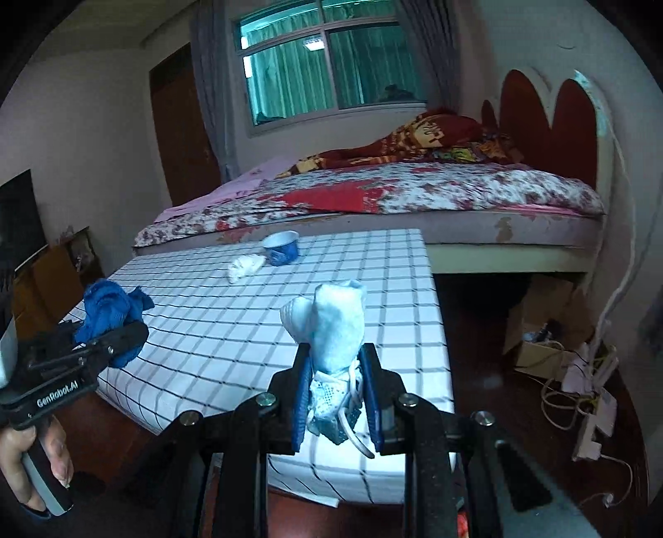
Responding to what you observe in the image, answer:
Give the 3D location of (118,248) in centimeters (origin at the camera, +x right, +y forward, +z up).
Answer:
(-226.0, 194.8, 38.5)

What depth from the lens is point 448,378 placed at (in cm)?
22.7

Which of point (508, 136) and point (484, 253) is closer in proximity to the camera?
point (484, 253)

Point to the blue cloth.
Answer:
[111, 311]

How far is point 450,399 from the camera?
0.672 feet

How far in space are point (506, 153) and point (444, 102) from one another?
2.699 feet

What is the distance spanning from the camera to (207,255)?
0.696 meters

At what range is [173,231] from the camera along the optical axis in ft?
2.793

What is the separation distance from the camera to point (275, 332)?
1.143 feet

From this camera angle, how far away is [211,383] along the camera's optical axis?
0.277 m

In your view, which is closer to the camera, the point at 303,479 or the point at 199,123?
the point at 303,479

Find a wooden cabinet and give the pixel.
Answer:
(45, 282)

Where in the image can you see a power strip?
[592,418]

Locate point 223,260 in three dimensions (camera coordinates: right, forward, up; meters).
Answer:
(-0.292, 0.634, 0.063)

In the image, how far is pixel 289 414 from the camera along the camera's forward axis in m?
0.073

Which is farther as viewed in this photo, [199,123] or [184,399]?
[199,123]

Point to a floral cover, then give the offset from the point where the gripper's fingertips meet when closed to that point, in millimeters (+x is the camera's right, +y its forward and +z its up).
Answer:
[394,194], offset (163, 517, 281)

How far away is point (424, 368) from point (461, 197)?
0.528 meters

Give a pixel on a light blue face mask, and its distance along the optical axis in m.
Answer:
(331, 331), 0.097 m

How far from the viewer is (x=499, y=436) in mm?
55

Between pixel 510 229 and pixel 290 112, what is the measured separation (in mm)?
2083

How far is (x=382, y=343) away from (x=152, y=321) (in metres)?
0.459

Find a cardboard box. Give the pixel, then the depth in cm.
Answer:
(538, 326), 70.7 cm
